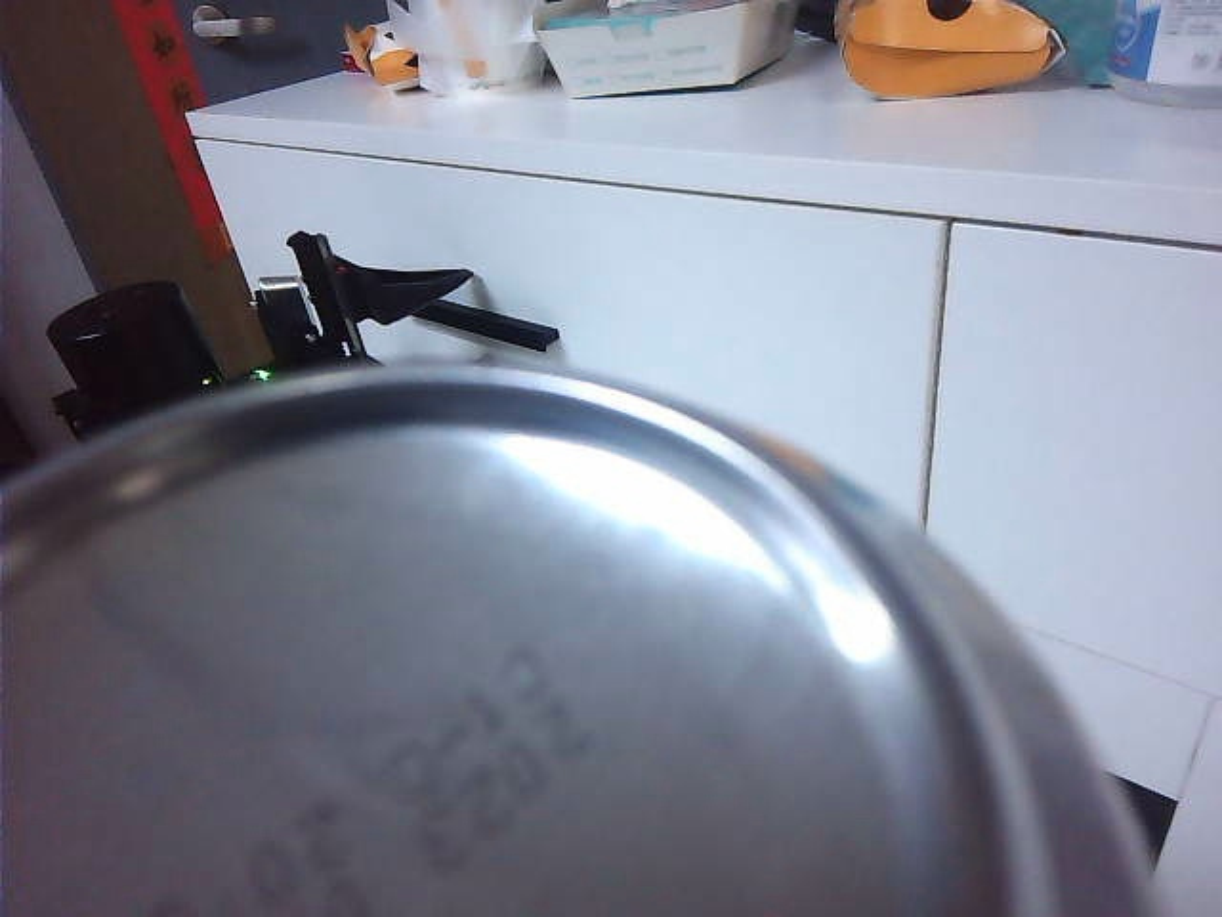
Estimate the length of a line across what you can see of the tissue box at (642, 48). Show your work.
True size ≈ 14.6 cm
Opposite edges: (545, 48), (787, 48)
Apparent size = 787 - 545 = 242 px
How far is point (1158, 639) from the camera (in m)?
0.36
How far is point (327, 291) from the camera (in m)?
0.47
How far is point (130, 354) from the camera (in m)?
0.41
